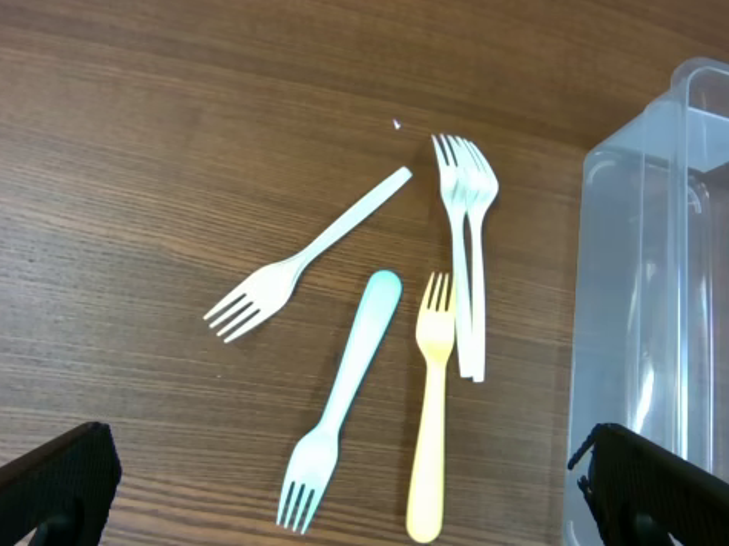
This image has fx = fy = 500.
Input: Should the gripper move right or left so that it ends up farther from the yellow fork seen at <435, 324>?
Output: left
Input: For lining up with the white fork seen at <253, 301>, which lateral direction is correct for the gripper?
Output: left
Input: After the gripper moves 30 centimeters in its pointing direction, are the fingertips beyond the point level with the yellow fork seen at <435, 324>? Return a boolean.
Output: true
